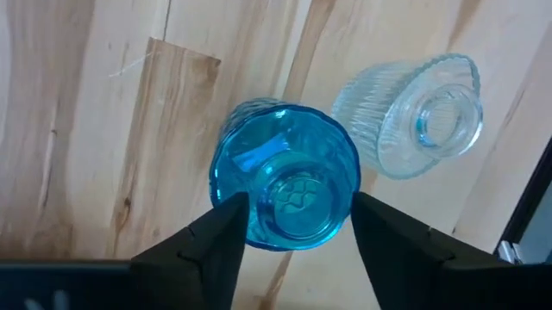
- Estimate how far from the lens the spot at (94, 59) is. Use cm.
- 16.4cm
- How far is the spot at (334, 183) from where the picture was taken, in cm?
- 10.1cm
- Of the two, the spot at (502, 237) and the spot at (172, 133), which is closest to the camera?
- The spot at (172, 133)
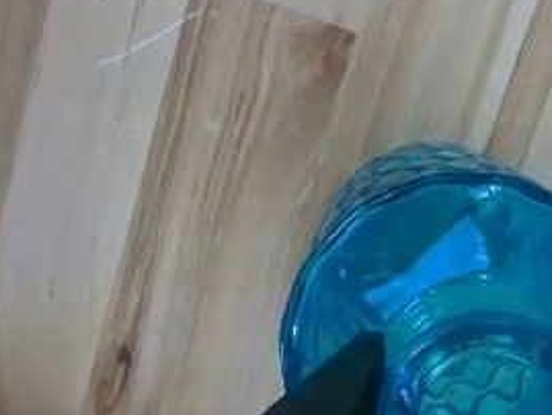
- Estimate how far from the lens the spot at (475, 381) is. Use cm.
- 8.7cm
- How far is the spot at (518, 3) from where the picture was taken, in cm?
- 17.7cm
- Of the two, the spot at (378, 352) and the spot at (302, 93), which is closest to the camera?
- The spot at (378, 352)
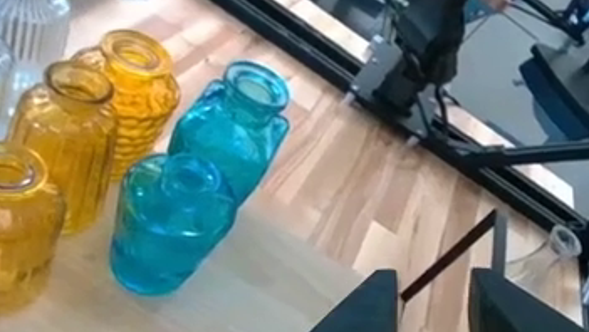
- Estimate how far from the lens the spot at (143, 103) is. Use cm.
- 39.2cm
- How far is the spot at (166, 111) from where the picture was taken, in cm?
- 40.8cm
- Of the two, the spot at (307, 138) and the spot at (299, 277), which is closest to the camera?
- The spot at (299, 277)
